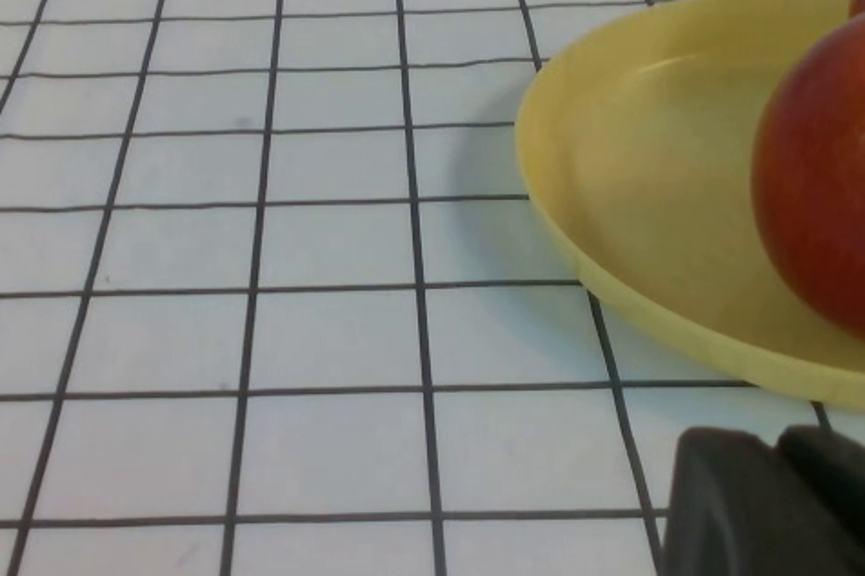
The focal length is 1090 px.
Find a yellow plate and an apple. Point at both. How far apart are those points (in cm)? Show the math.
Yellow plate: at (636, 122), depth ~ 35.6 cm
Apple: at (838, 158), depth ~ 24.5 cm
Difference in the image plane ~ 2.8 cm
Depth difference = 35.6 - 24.5 = 11.1 cm
Distance = sqrt(difference in the image plane**2 + depth difference**2) = sqrt(2.8**2 + 11.1**2) = 11.4 cm
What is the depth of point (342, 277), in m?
0.312
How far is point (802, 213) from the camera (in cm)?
25.5
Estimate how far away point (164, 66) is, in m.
0.404
